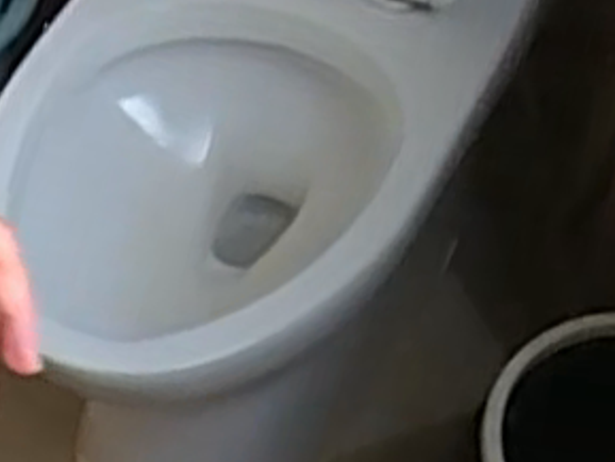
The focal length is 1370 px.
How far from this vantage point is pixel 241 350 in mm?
914

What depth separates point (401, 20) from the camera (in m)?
1.134

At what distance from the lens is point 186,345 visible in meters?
0.919

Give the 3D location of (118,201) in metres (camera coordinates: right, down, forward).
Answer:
(-0.166, -0.026, 1.198)

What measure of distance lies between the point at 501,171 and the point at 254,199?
0.412 m

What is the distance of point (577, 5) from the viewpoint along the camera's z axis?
1.442 m

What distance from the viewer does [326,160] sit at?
3.869ft

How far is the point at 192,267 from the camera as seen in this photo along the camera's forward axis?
1201 millimetres

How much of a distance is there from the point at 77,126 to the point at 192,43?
12.2 cm

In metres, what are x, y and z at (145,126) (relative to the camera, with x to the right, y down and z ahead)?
(-0.139, -0.089, 1.180)

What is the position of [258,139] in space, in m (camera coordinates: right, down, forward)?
(-0.042, -0.078, 1.183)

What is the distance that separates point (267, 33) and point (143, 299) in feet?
0.845

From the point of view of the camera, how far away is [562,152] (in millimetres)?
1431

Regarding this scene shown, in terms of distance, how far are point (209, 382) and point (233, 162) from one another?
12.30 inches

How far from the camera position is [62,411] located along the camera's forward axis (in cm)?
125.5

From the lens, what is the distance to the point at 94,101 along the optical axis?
3.851 ft

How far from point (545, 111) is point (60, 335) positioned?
29.01 inches
